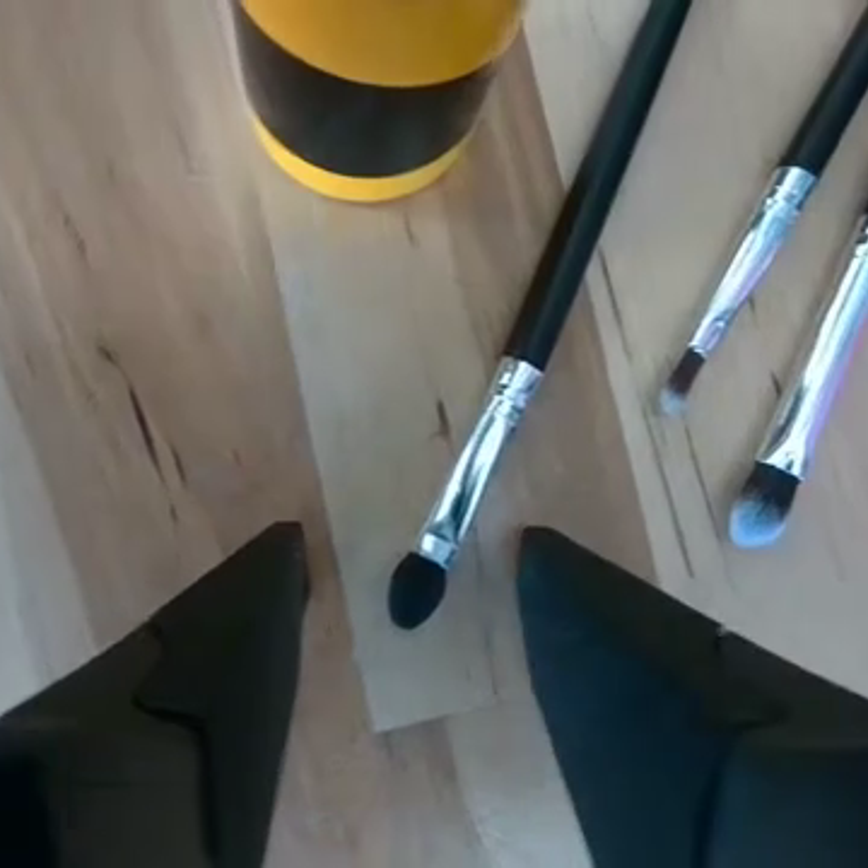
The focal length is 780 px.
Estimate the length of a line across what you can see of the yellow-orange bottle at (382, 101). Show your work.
True size ≈ 2.7 cm
Opposite edges: (251, 101), (481, 101)
Size in the image = 481 - 251 = 230 px
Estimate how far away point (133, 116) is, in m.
0.112
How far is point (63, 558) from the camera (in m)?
0.107
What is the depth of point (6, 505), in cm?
10.7
